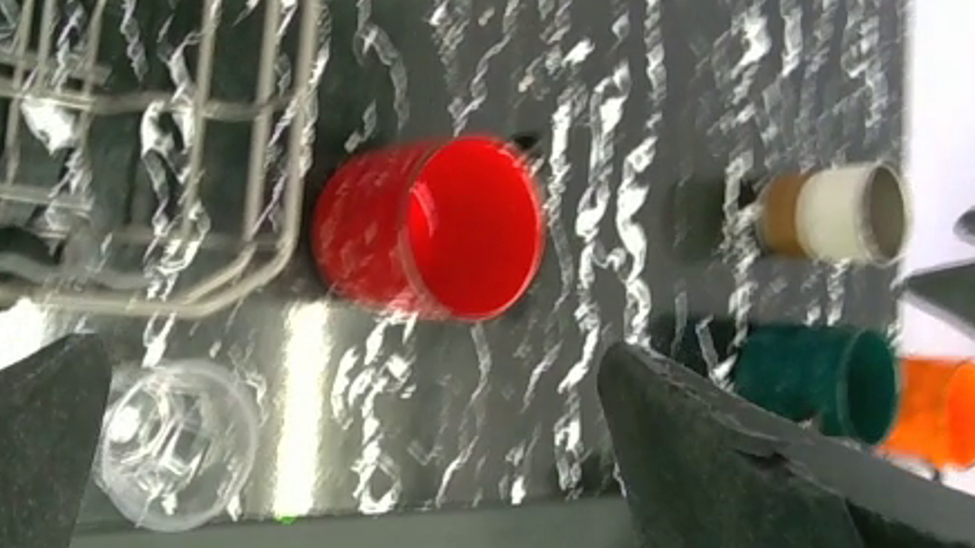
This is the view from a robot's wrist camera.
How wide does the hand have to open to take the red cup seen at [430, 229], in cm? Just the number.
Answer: 8.0
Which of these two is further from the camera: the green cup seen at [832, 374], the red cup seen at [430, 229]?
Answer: green cup
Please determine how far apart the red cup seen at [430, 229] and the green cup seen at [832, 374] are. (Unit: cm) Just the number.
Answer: 33.0
